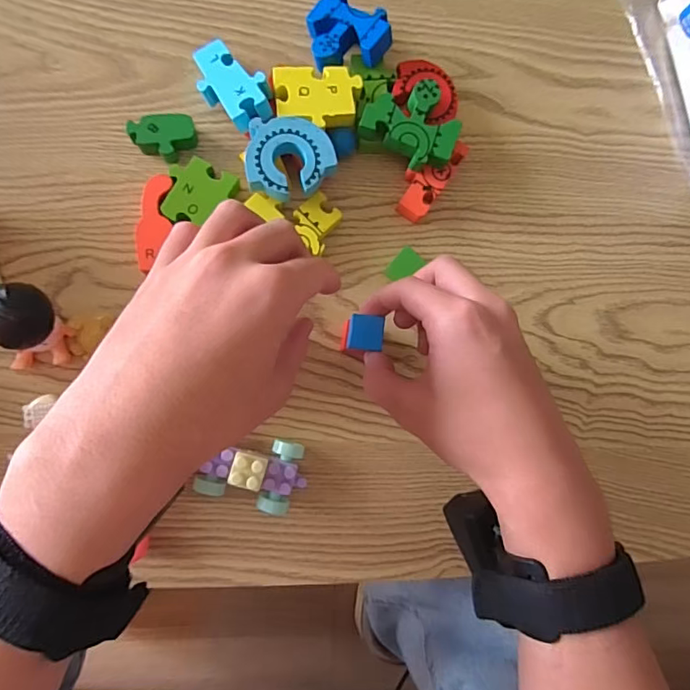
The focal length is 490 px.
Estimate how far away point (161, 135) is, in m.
0.316
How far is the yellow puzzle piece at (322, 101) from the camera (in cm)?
32.1
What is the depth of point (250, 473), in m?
0.290
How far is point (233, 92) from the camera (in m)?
0.309
